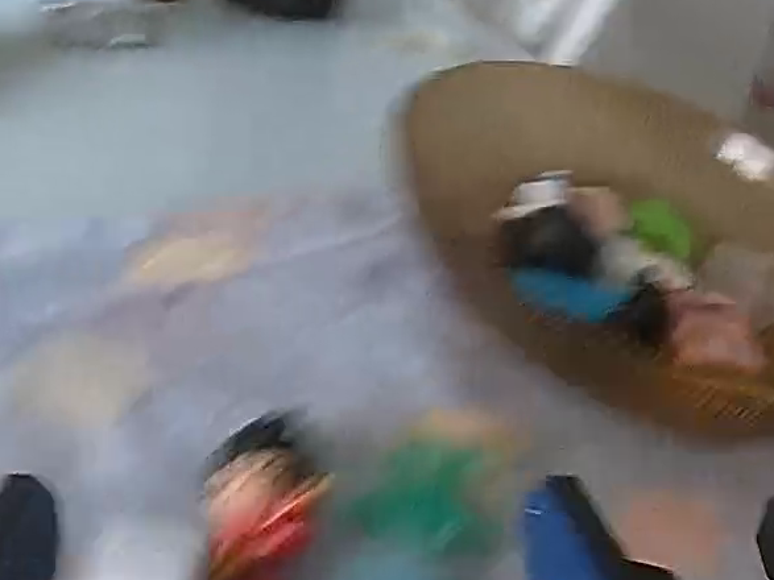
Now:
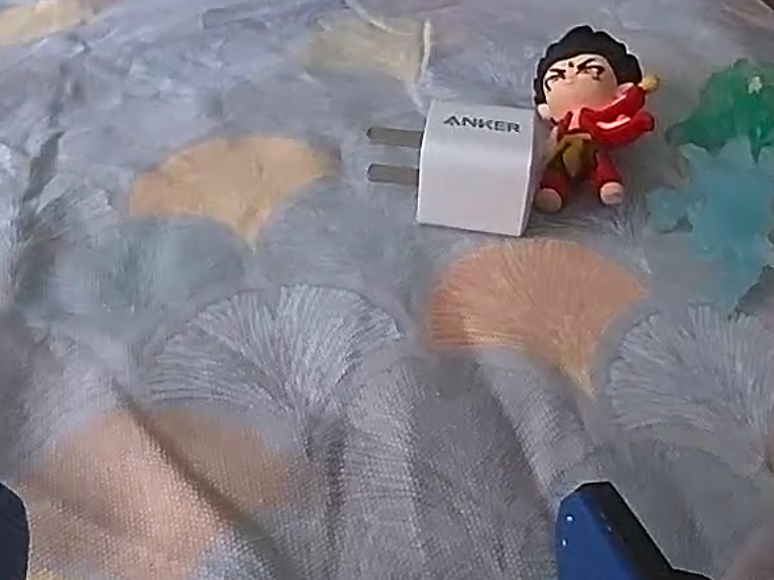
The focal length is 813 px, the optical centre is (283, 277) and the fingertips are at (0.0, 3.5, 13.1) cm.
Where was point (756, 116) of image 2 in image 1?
[431, 497]
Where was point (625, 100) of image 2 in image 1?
[281, 518]
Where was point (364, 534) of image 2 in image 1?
out of view
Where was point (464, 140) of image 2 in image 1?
[126, 569]
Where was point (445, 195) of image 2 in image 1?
out of view
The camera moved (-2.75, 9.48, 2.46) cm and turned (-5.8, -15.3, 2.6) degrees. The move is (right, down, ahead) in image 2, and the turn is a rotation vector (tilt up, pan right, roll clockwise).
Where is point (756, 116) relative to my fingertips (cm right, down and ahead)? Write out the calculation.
Same point in image 1: (431, 497)
Lens distortion: too large to triangulate
Depth by eye ≈ 21.6 cm
Right of the camera ≈ 14.5 cm
Down from the camera ≈ -4.9 cm
Offset = (right, down, depth) − fingertips = (14.5, -4.9, 21.6) − (0.0, 3.5, 13.1) = (14.5, -8.4, 8.5) cm
Between the fingers? no
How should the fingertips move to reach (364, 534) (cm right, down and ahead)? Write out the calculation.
Same point in image 1: out of view, so can't triangulate
Depth by eye ≈ 14.7 cm
Right of the camera ≈ 1.5 cm
Down from the camera ≈ 4.8 cm
Offset = (right, down, depth) − fingertips = (1.5, 4.8, 14.7) − (0.0, 3.5, 13.1) = (1.5, 1.3, 1.6) cm
Between the fingers? maybe
